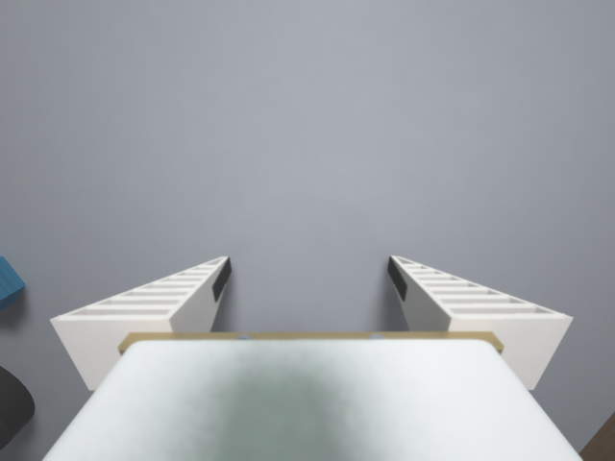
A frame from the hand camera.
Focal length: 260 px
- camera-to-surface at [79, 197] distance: 12 cm.
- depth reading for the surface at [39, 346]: 16 cm.
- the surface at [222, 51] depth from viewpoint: 9 cm.
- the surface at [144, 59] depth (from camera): 10 cm.
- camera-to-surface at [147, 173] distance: 11 cm.
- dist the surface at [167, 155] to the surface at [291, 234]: 6 cm.
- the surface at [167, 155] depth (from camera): 11 cm.
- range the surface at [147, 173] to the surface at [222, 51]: 6 cm.
